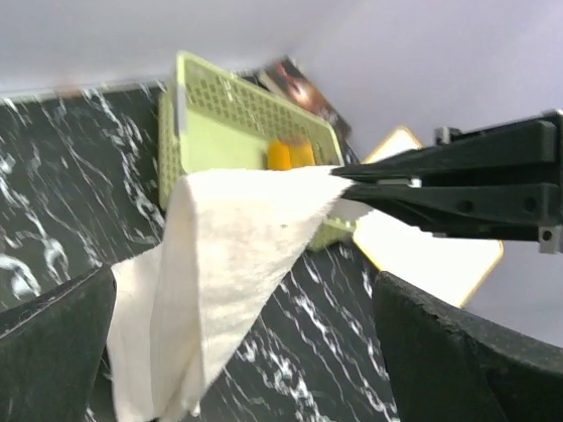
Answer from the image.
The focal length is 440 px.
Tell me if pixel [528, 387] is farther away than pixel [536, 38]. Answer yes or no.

No.

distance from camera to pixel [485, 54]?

32.2 in.

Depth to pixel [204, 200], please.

8.6 in.

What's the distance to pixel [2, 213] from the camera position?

15.5 in.

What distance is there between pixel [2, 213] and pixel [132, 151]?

7.2 in.

